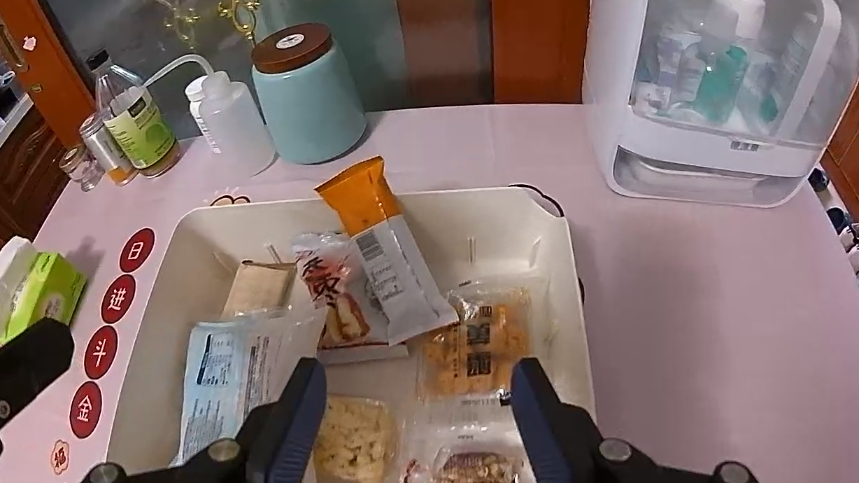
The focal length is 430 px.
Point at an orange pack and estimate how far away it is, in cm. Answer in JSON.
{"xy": [382, 250], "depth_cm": 29.2}
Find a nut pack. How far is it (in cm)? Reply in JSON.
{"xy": [473, 481], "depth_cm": 24.3}
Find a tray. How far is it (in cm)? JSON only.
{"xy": [571, 264], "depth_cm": 26.1}
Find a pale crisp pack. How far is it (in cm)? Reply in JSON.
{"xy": [354, 439], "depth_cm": 26.7}
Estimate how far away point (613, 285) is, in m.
0.342
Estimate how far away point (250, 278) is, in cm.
37.4
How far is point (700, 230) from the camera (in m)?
0.360
